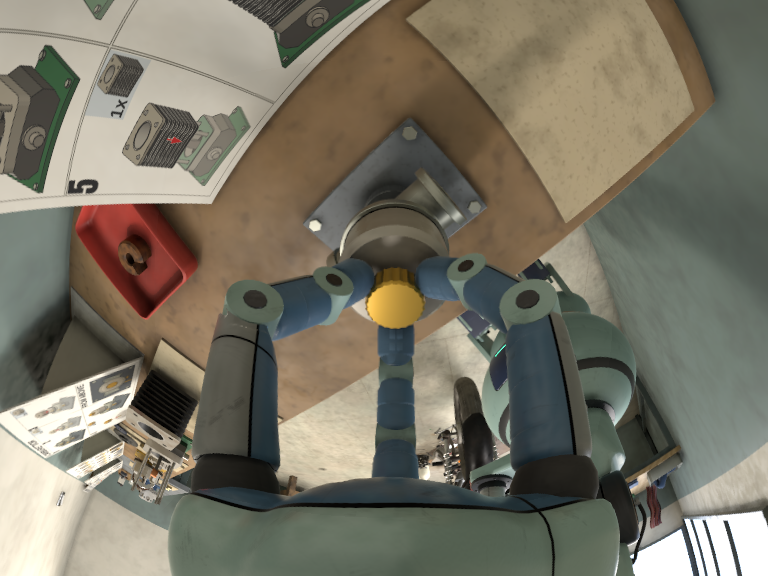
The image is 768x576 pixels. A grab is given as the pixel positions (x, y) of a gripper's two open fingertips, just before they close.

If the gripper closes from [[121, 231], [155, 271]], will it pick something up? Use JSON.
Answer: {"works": true}

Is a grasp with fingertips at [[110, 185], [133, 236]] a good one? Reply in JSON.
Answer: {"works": false, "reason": "finger_hits_object"}

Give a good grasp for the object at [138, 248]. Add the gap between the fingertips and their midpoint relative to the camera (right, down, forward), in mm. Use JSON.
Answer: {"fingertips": [[124, 229], [152, 275]], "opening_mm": 66, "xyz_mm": [-283, -40, 251]}

